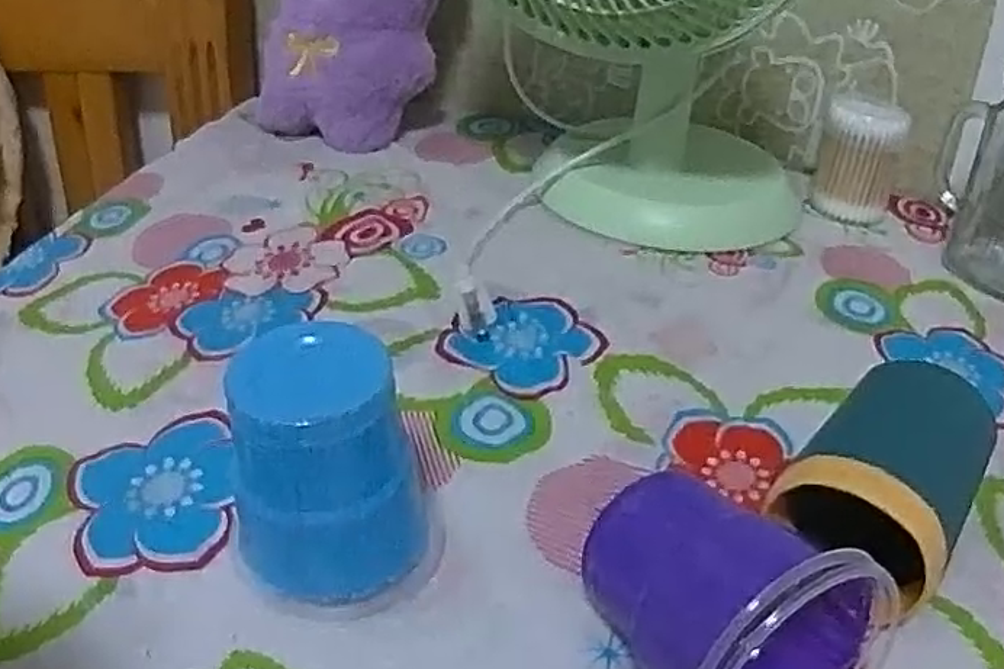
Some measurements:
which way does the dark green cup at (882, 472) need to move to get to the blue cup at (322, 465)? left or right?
Left
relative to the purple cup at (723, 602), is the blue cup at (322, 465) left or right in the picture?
Left
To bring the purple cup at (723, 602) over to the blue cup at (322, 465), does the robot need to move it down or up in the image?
Up
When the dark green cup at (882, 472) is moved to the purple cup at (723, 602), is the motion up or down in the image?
Down
